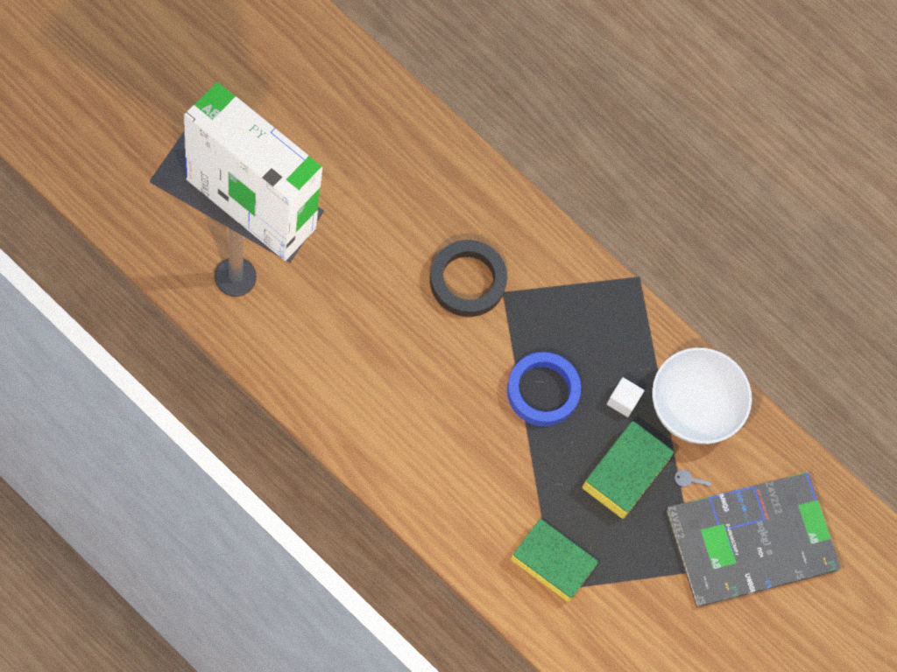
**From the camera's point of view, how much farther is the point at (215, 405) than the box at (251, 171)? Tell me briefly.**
Something like 1.28 m.

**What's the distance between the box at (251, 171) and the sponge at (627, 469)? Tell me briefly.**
It comes to 0.75 m.

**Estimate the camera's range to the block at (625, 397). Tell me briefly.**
About 3.18 m from the camera.

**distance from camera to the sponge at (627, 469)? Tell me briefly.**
Roughly 3.14 m.

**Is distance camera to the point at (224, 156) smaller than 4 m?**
yes

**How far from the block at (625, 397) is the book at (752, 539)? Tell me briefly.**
The distance is about 0.27 m.

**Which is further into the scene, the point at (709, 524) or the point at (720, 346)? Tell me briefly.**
The farther one is the point at (720, 346).

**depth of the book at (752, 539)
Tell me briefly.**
Roughly 3.15 m.

